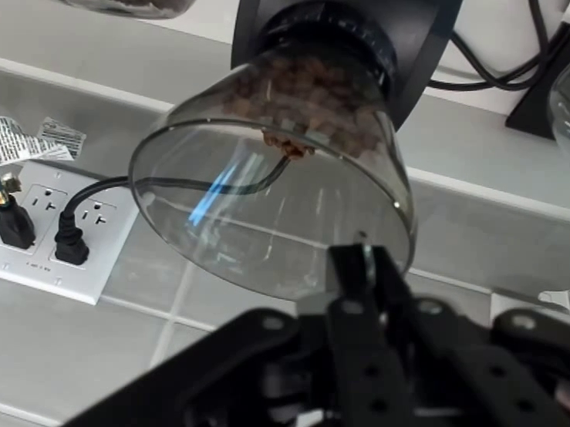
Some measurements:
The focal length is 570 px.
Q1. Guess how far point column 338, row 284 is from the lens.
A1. Close to 148mm.

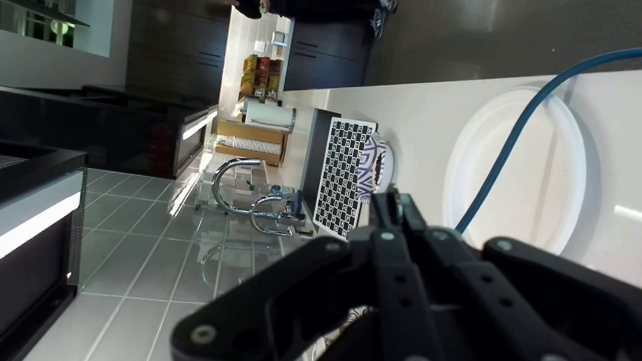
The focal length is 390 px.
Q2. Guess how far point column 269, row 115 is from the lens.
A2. Close to 2552mm.

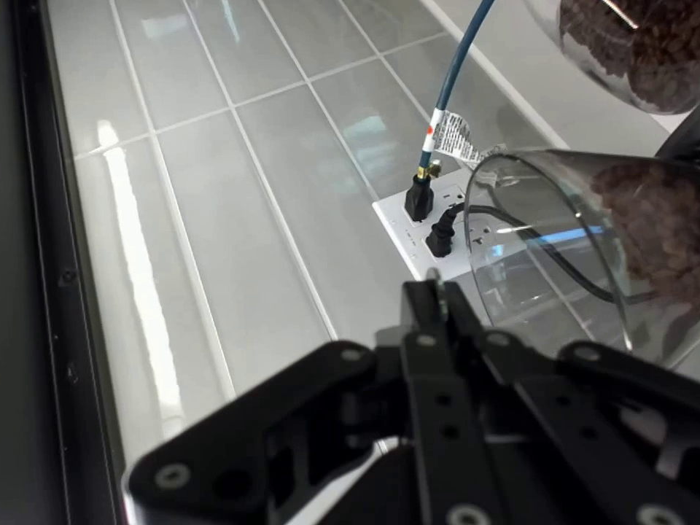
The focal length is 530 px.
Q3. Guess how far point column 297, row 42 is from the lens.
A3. Close to 726mm.

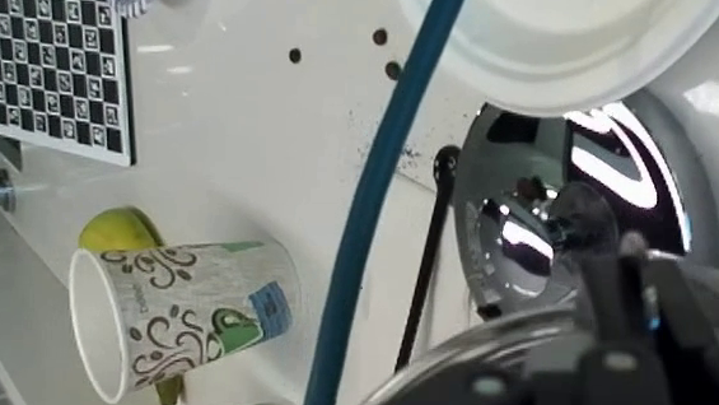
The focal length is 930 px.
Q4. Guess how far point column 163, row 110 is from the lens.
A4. Close to 733mm.

